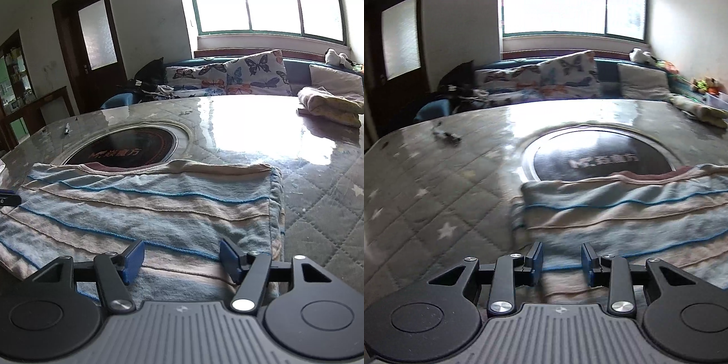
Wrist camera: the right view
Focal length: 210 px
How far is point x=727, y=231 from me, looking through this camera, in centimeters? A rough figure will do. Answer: 17 centimeters
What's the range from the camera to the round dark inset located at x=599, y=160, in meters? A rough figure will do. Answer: 0.32 meters
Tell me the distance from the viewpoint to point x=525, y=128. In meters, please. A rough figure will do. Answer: 0.42 meters
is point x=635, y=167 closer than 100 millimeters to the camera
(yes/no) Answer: No
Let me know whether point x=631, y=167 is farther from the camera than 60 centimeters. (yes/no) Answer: No
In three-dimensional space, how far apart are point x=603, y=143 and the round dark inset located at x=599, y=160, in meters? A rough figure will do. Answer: 0.06 meters
